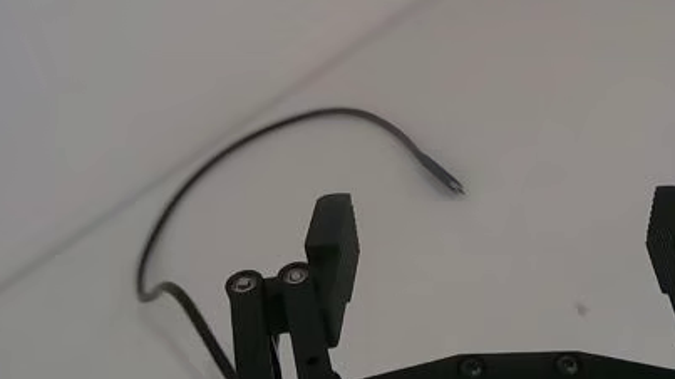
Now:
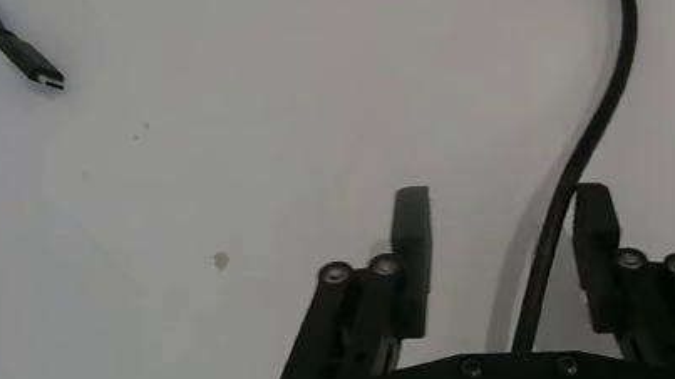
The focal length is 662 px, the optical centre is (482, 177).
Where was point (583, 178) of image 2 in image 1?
out of view
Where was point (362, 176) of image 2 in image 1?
out of view
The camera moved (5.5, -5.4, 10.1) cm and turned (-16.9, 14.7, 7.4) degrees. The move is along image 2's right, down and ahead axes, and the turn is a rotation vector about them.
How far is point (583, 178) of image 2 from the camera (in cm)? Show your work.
In image 1: out of view, so can't triangulate
Depth ≈ 20.3 cm
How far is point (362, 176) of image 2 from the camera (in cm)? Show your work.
In image 1: out of view, so can't triangulate
Depth ≈ 21.5 cm
